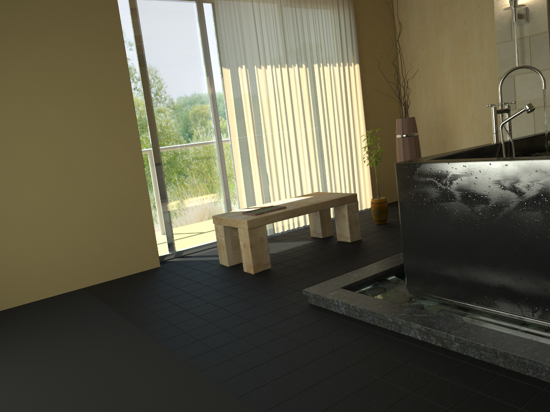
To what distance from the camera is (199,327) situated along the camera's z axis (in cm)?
262

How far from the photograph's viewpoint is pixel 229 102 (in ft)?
14.2

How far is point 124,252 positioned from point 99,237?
235 mm

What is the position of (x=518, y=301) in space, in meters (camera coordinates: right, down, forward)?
(1.08, 0.42, 2.14)

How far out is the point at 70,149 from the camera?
3.60 meters

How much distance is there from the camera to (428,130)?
18.1 feet

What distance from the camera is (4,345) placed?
273cm

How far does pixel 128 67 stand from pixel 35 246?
1.62 meters

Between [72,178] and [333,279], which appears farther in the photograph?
[72,178]

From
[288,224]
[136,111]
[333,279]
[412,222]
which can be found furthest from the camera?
[288,224]

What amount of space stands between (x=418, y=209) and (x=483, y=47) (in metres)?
3.14

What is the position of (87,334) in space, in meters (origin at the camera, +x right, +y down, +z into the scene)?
(-1.06, 0.73, 2.72)

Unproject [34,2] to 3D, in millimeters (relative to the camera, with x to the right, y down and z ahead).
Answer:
(-1715, -1449, 3404)

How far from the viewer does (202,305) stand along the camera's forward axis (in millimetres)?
2962

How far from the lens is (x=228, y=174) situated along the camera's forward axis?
4632 millimetres

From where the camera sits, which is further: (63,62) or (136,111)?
(136,111)

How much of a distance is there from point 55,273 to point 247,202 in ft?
5.71

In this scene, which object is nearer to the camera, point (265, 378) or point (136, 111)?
point (265, 378)

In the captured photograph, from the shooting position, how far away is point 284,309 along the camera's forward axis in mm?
2716

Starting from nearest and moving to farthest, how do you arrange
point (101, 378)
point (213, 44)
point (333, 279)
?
1. point (101, 378)
2. point (333, 279)
3. point (213, 44)

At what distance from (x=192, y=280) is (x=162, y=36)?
2145 mm

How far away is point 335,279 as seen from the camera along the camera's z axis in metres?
2.88

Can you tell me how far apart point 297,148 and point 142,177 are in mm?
1616
